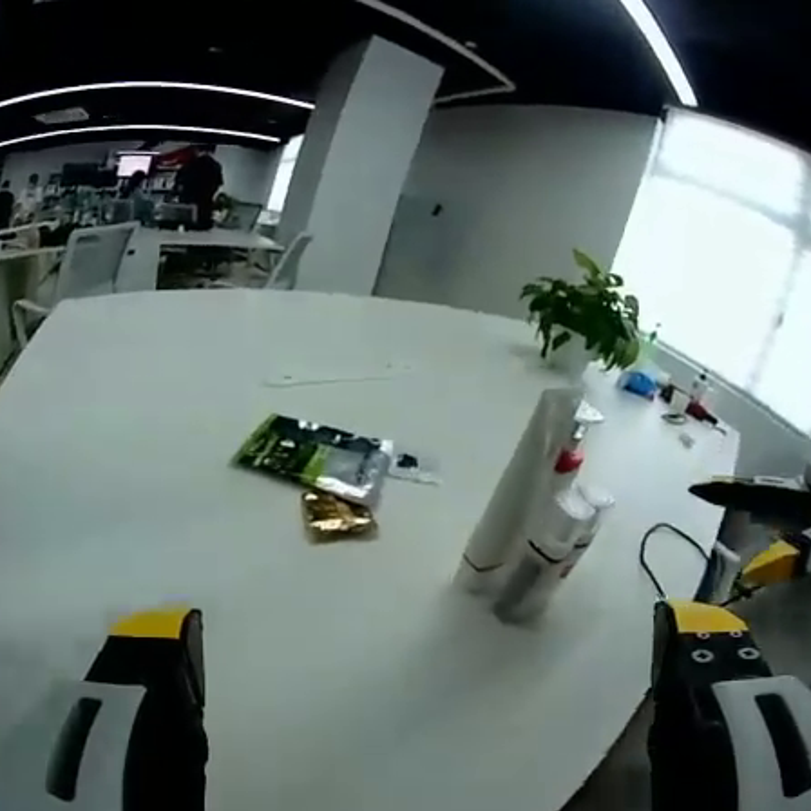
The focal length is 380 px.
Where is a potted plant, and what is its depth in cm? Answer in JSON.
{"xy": [589, 321], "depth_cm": 96.7}
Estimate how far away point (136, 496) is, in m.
0.273
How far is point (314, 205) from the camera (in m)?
2.378
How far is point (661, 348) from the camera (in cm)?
211.4
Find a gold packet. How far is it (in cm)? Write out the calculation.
Pixel: (332, 516)
Endpoints: (303, 515), (372, 515)
Apparent span = 372 - 303 = 69 px
True span ≈ 6.4 cm
Distance = focal length × true span / apparent span = 380 × 6.4 / 69 = 35.2 cm
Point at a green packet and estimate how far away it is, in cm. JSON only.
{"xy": [339, 462], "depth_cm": 40.3}
